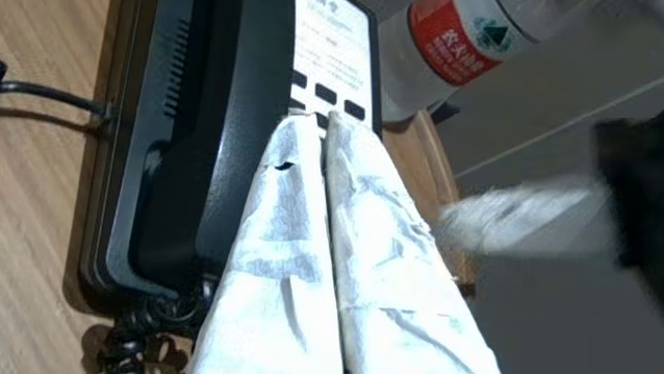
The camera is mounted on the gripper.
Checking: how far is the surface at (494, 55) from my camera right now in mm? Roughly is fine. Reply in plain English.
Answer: Roughly 425 mm.
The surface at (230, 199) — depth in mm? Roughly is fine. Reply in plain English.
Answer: Roughly 257 mm.
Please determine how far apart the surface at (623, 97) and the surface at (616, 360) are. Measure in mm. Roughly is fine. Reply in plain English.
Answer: roughly 387 mm
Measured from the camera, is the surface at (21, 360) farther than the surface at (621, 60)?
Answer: No
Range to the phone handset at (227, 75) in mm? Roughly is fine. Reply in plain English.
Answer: It's roughly 269 mm from the lens.
